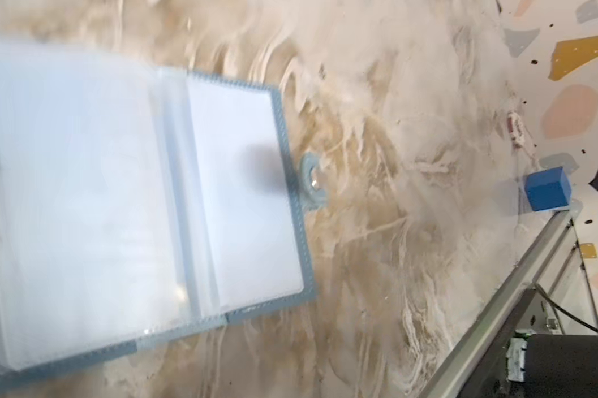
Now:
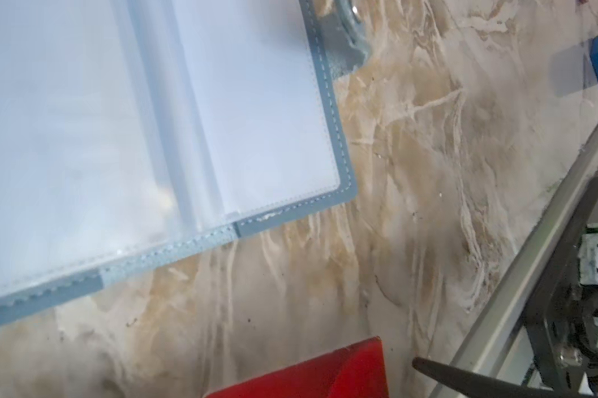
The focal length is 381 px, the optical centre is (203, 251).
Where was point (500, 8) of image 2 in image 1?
[443, 155]
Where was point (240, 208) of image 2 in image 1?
[231, 302]
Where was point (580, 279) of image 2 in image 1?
[508, 376]
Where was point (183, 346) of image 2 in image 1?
[182, 397]
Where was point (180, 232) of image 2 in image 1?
[189, 318]
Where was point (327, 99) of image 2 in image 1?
[298, 227]
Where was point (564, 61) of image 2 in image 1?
[500, 193]
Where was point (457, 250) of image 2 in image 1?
[399, 343]
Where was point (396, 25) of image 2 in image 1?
[355, 171]
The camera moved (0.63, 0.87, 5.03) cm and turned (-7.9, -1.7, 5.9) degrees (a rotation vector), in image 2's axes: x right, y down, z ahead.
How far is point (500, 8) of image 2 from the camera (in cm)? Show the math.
Same point in image 1: (443, 155)
Lens distortion: small, but non-square pixels can throw off triangulation
Estimated depth ≈ 24.5 cm
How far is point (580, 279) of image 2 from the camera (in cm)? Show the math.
Same point in image 1: (508, 376)
Lens distortion: small, but non-square pixels can throw off triangulation
Estimated depth ≈ 25.4 cm
